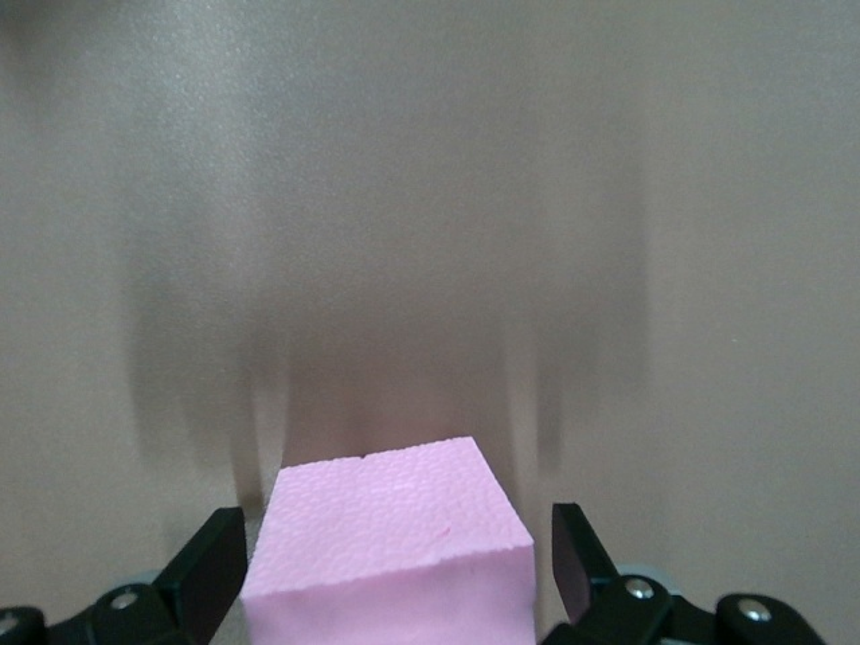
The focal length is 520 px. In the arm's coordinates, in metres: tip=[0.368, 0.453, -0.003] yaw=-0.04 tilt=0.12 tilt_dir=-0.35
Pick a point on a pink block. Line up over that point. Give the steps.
Pink block: at (398, 547)
Going straight down, the gripper lands at: (398, 509)
Gap right in the image ≈ -0.003 m
Gap up in the image ≈ 0.019 m (measured parallel to the ground, though from here the point appears below the landing spot)
Image right, in the arm's axes = (cos(yaw), sin(yaw)) = (cos(-0.04), sin(-0.04)) = (0.999, -0.040)
Image up, in the arm's axes = (-sin(yaw), cos(yaw)) = (0.040, 0.999)
Move = gap right · image right + gap up · image up = -0.003 · (0.999, -0.040) + 0.019 · (0.040, 0.999) = (-0.002, 0.019) m
New position = tip + move = (0.368, 0.453) + (-0.002, 0.019) = (0.366, 0.472) m
Length of the move = √((-0.002)² + 0.019²) = 0.019 m
Lined up before the move (within 0.02 m)? 0.019 < 0.02, so yes
